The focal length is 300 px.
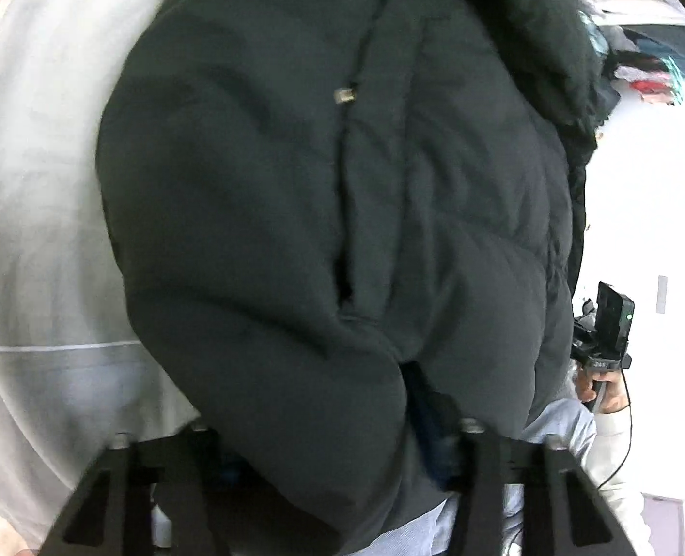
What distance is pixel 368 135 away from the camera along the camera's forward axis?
0.376 ft

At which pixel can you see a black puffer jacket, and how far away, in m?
(340, 213), 0.107 m

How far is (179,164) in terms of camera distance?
7.4 cm

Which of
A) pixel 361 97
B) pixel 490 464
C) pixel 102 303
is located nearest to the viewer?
pixel 490 464

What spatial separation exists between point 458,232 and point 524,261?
0.075m

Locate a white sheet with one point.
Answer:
(25, 213)

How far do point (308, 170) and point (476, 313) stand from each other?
0.099 metres

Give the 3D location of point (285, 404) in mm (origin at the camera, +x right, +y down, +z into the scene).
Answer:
(-17, 37, 80)

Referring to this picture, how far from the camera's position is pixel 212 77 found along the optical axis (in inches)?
3.02

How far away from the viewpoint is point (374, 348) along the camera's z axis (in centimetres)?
10.0

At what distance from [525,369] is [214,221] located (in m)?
0.164

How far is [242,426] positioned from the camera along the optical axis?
0.075 metres

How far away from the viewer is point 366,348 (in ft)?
0.324

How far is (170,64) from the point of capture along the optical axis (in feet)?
0.238

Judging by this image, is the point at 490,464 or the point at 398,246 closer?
the point at 490,464

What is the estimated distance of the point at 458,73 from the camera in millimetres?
143

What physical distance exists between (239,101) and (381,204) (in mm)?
66

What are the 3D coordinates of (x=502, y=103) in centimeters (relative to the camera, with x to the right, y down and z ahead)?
(11.8, -12.9, 16.8)

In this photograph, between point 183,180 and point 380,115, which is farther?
point 380,115
